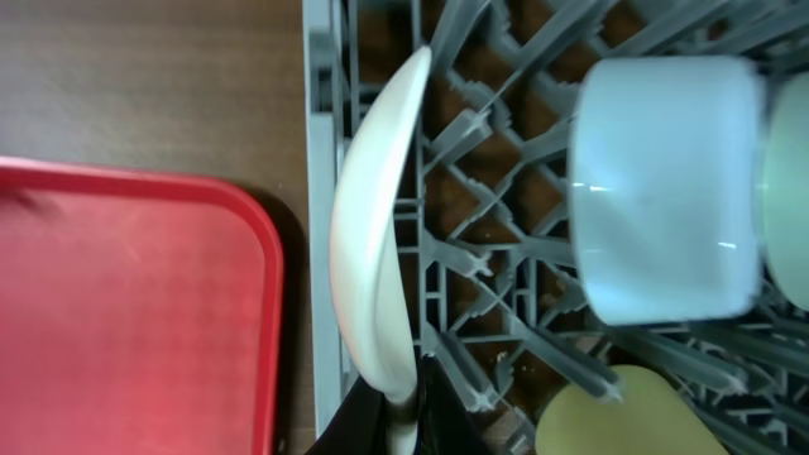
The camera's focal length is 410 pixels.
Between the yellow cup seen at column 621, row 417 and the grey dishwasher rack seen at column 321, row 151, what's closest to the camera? the grey dishwasher rack
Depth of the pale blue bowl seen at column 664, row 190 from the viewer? roughly 13.9 centimeters
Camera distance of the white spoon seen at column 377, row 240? roughly 7.4 centimeters
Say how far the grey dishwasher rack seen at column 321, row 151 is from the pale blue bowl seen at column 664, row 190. roughly 11.9 centimeters
